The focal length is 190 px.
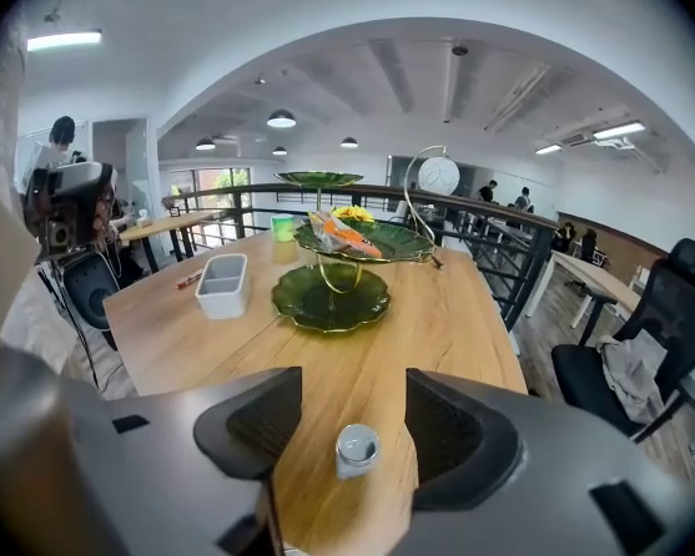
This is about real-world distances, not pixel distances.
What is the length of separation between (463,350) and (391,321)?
148mm

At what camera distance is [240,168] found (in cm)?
472.3

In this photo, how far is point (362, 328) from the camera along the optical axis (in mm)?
345

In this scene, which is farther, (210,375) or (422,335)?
(422,335)

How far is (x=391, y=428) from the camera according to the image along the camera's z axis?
0.188 meters

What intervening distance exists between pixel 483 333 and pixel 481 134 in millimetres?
6367

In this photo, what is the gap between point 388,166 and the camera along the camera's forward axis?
5173 mm

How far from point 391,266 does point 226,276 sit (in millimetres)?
478

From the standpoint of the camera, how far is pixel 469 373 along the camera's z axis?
0.253 m

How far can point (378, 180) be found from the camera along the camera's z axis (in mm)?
5470

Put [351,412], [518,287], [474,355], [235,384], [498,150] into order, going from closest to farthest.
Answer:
[235,384] < [351,412] < [474,355] < [518,287] < [498,150]

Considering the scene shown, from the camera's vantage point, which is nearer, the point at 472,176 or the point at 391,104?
the point at 391,104

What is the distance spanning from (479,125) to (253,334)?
6.642m

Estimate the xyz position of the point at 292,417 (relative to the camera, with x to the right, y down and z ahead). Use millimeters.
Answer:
(-27, 68, 78)

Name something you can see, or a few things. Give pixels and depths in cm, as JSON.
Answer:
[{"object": "small capped vial", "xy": [356, 448], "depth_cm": 11.3}]

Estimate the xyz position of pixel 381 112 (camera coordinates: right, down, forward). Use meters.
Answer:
(0.958, -4.731, 4.331)

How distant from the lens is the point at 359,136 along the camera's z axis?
4886 mm

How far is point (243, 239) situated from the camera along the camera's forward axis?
0.789 meters
